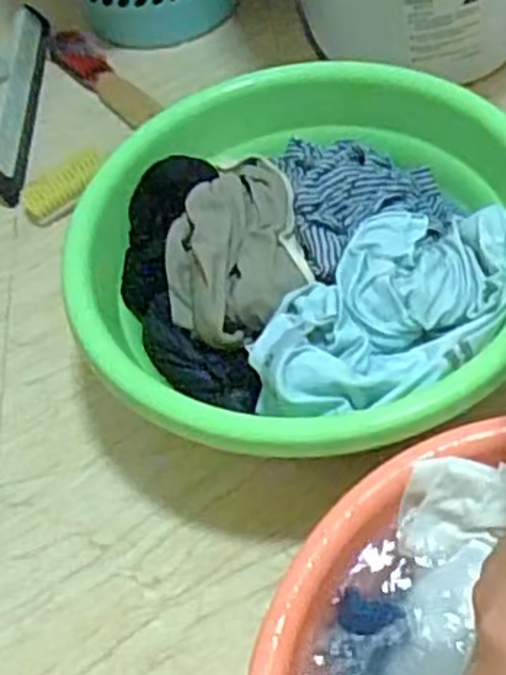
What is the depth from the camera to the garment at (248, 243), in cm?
64.5
